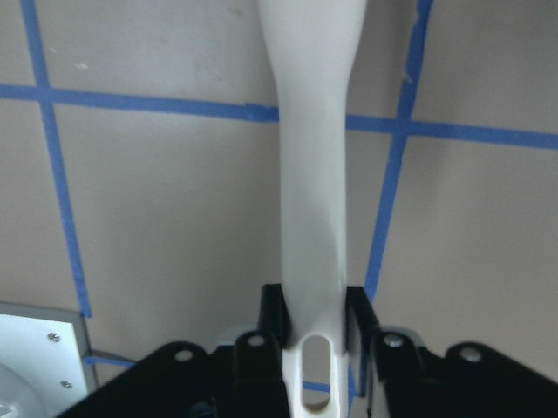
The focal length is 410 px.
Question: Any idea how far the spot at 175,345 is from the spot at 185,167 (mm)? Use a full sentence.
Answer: The 3D distance between the spot at 175,345 and the spot at 185,167 comes to 200 mm.

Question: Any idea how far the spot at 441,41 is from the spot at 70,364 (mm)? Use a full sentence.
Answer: The 3D distance between the spot at 441,41 and the spot at 70,364 comes to 401 mm.

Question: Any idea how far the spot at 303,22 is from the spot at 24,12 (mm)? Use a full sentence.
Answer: The 3D distance between the spot at 303,22 and the spot at 24,12 comes to 214 mm.

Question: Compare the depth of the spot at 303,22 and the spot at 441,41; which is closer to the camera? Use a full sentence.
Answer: Of the spot at 303,22 and the spot at 441,41, the one in front from the camera's view is the spot at 303,22.

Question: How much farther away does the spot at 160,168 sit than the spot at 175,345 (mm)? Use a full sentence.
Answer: Relative to the camera, the spot at 160,168 is deeper than the spot at 175,345 by 186 mm.

